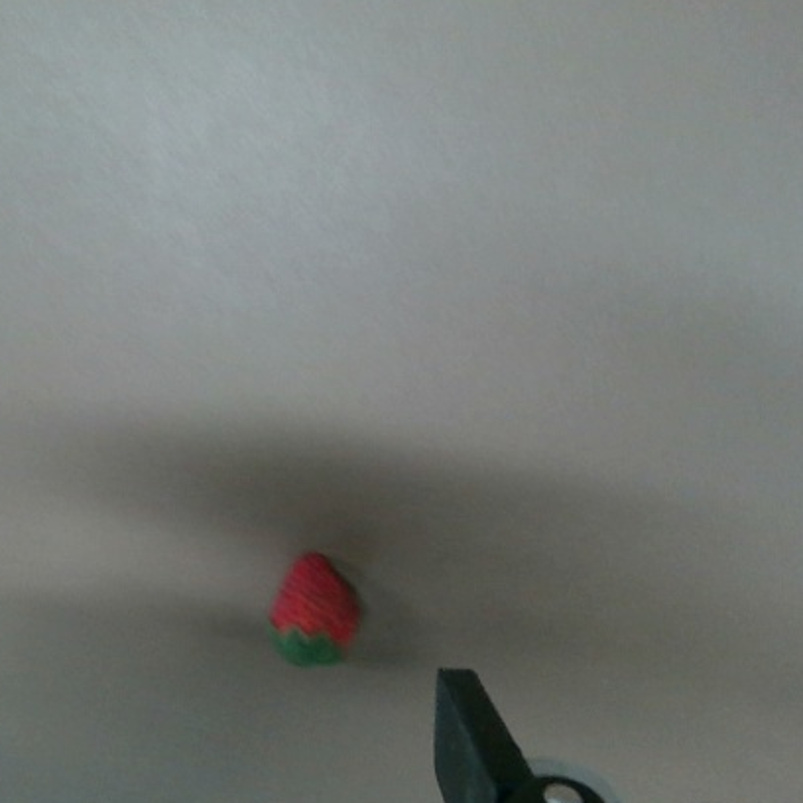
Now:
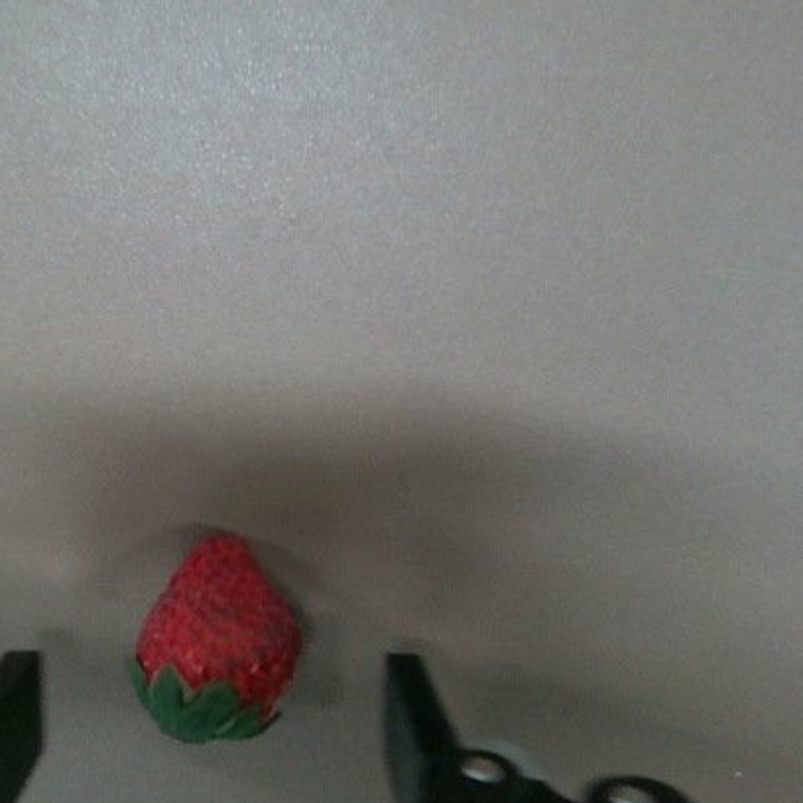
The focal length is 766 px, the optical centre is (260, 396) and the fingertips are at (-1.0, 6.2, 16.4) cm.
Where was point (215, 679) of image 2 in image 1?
[320, 632]
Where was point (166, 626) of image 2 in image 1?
[288, 605]
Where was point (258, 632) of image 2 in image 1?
[340, 606]
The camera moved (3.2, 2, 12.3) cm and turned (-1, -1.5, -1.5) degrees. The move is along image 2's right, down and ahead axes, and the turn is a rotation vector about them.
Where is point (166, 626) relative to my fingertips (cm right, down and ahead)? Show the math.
Same point in image 1: (288, 605)
Lens distortion: small
Without the rotation = (288, 605) rotated by (1, 1.5, 1.5) degrees = (303, 592)
Parallax in x = 303 - 166 = 137 px
Pixels from centre = 303 - 260 = 43 px
Depth = (focal length · move right - pixels from centre · move ahead) / parallax = (766 · 3.2 - 43 · 12.3) / 137 = (2451.2 - 528.9) / 137 = 1922.3 / 137 = 14.0 cm
Right of the camera = (x - centre x) · depth / focal length = (166 - 260) · 14.0 / 766 = -1.7 cm
Down from the camera = (y - centre y) · depth / focal length = (626 - 396) · 14.0 / 766 = 4.2 cm
Offset = (right, down, depth) - fingertips = (-1.7, 4.2, 14.0) - (-1.0, 6.2, 16.4) = (-0.7, -2.0, -2.4) cm
Between the fingers? no
